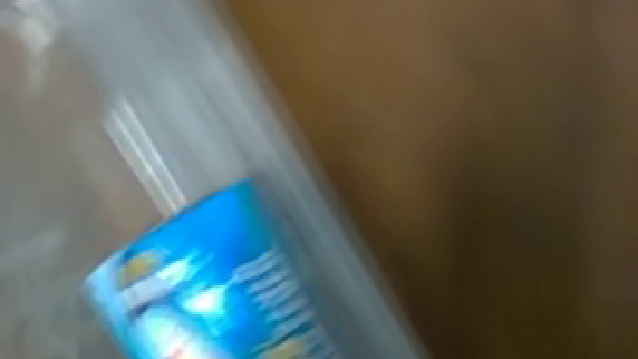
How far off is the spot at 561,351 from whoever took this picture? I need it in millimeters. 317 mm
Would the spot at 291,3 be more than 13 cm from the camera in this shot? Yes
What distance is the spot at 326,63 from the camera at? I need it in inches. 12.0 in
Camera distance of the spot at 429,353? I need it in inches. 11.7 in
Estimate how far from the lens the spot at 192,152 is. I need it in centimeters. 27.8 cm
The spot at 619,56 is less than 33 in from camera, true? Yes
